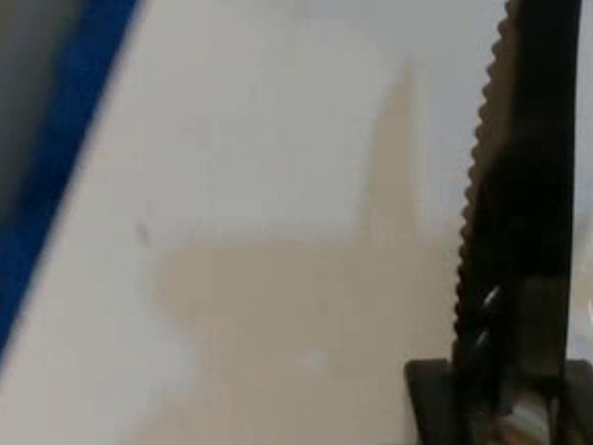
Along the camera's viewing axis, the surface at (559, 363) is 17.0 centimeters out.
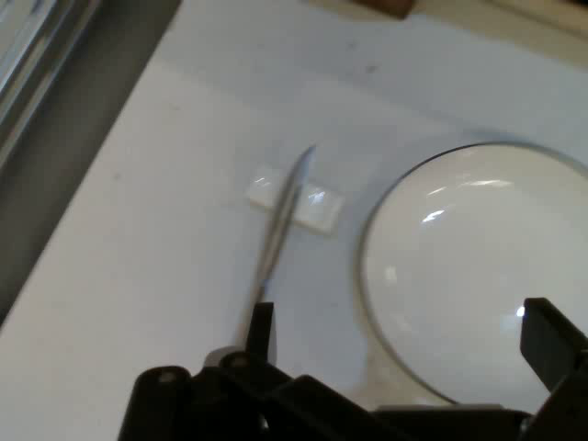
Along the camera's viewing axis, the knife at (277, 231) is 43.1 centimeters out.
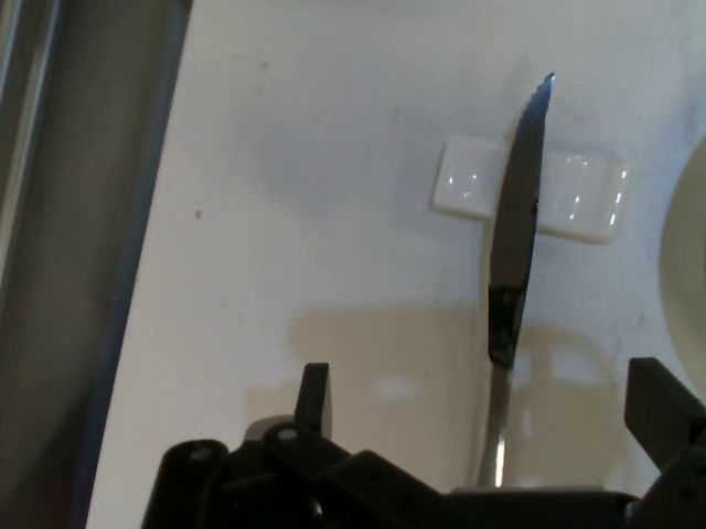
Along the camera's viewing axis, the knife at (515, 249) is 28.1 centimeters out.
